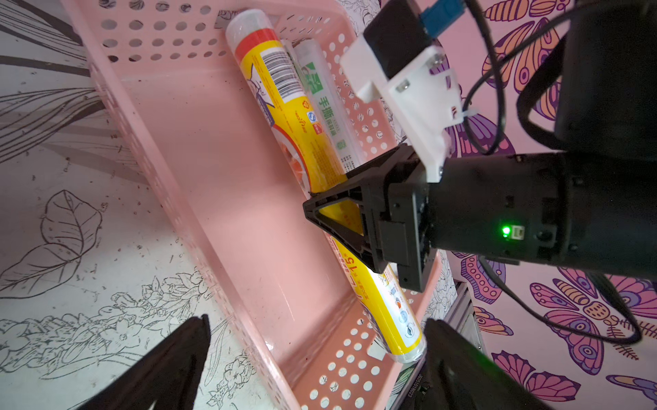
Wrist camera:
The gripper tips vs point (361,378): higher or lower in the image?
Higher
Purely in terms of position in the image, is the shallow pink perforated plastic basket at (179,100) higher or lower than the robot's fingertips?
Higher
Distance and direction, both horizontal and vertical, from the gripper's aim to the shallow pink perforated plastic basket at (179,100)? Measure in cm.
Left 12.2 cm; up 7.1 cm
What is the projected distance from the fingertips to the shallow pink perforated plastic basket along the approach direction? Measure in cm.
15.8 cm
